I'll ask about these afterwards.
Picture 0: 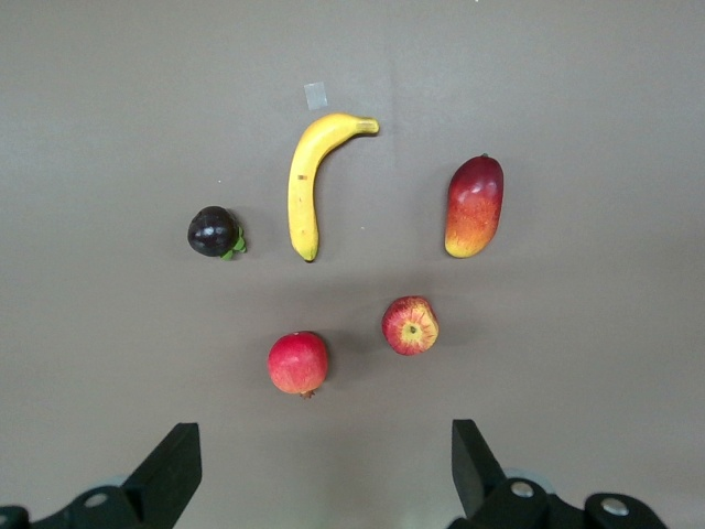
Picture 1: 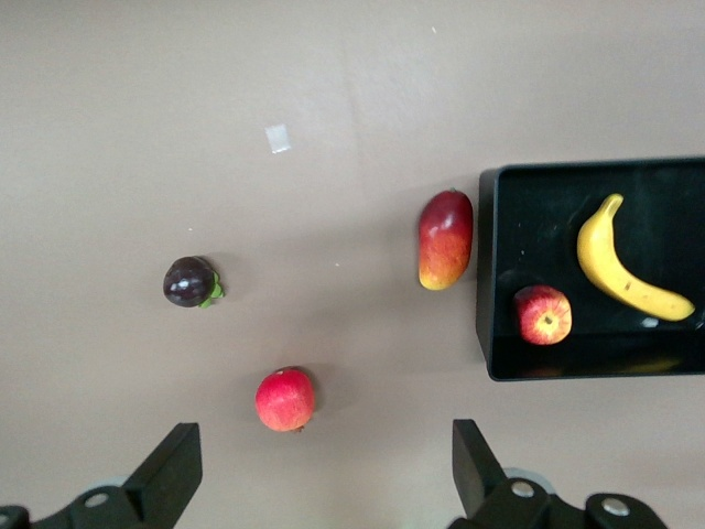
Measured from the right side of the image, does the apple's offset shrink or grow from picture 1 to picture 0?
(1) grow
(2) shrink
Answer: (1)
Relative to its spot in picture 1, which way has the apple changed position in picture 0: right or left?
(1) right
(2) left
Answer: (2)
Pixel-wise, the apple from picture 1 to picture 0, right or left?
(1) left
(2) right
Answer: (1)
